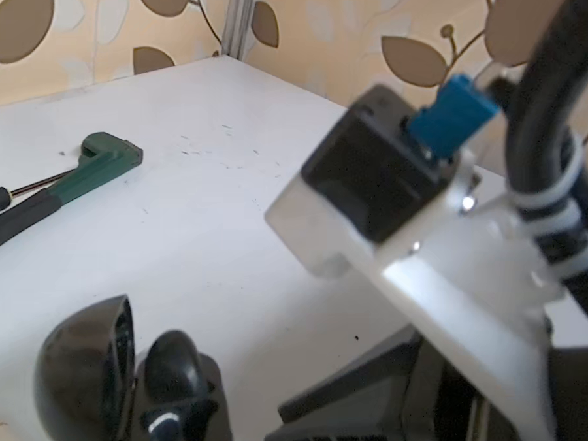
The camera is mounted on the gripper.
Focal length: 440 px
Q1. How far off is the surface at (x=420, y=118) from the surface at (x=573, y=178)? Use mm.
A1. 37mm.

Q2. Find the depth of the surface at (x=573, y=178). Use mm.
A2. 126mm.

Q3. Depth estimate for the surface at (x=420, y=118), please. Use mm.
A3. 127mm.

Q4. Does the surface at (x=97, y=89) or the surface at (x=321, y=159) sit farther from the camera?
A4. The surface at (x=97, y=89).

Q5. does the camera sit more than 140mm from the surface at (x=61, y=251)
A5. Yes.

